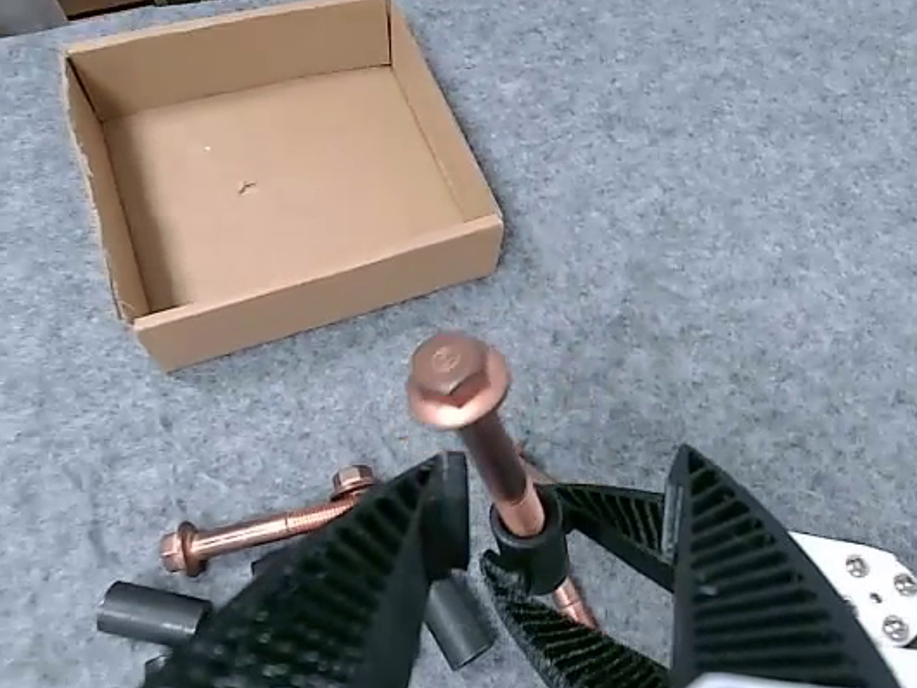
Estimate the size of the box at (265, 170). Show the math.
Actual size ≈ 16.6 cm
Edge pixels: (95, 214), (458, 122)
Size in pixels = √((458 - 95)² + (214 - 122)²) = 374 px
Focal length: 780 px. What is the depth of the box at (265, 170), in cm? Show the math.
Distance = focal length · actual size / size in pixels = 780 · 16.6 / 374 = 34.6 cm
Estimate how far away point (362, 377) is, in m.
0.353
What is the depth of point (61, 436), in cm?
33.5
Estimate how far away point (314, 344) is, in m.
0.360
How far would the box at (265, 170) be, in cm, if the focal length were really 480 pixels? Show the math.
Distance = focal length · actual size / size in pixels = 480 · 16.6 / 374 = 21.3 cm
